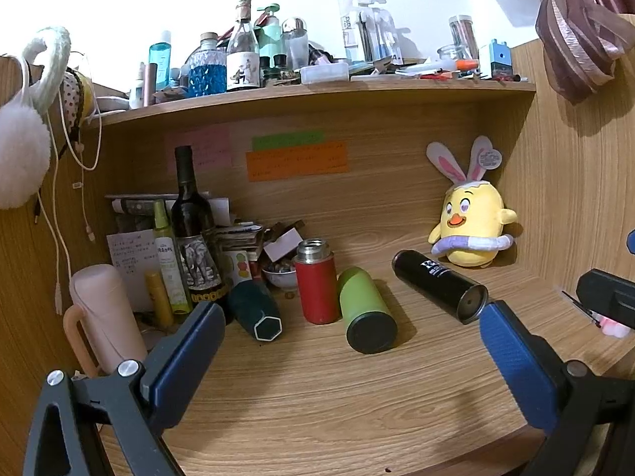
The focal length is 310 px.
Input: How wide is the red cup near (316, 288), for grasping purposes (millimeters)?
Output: I'd estimate 60 millimeters.
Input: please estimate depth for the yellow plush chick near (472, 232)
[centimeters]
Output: I'd say 56.3 centimeters.
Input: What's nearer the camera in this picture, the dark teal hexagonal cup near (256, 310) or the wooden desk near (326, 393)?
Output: Closer: the wooden desk
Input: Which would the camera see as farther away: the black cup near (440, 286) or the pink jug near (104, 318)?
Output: The more distant is the black cup.
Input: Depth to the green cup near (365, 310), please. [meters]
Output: 0.378 meters, roughly.
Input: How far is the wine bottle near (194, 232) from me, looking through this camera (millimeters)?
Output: 421 millimeters, roughly.
